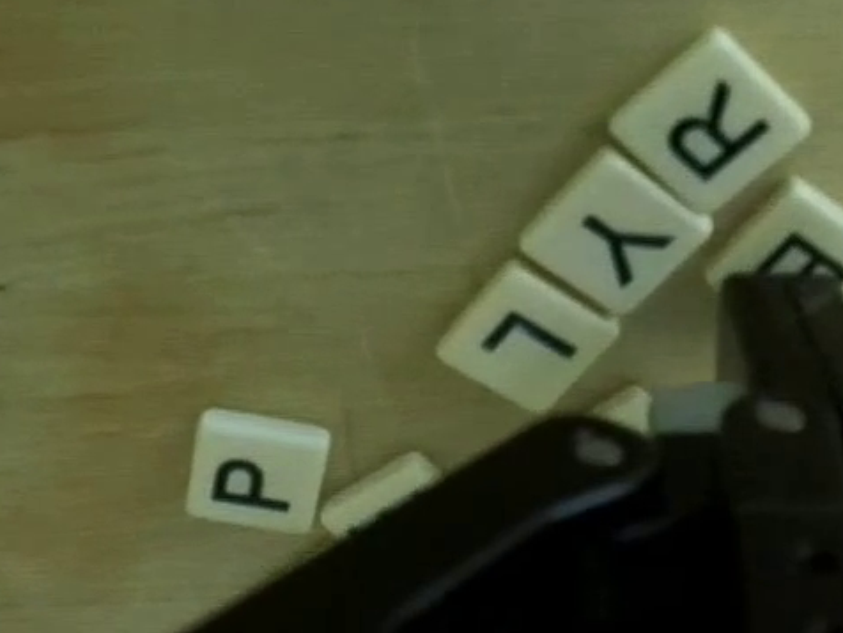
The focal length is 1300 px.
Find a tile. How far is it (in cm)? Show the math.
Position in the image: (714, 125)
Endpoints: (658, 178), (765, 70)
Size in the image = sqrt((765 - 658)^2 + (178 - 70)^2) = 152 px
Physical size: about 1.9 cm
Depth = focal length * physical size / size in the image = 1300 * 1.9 / 152 = 16.2 cm
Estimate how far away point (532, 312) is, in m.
0.176
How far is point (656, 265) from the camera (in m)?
0.172
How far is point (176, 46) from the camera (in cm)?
15.8
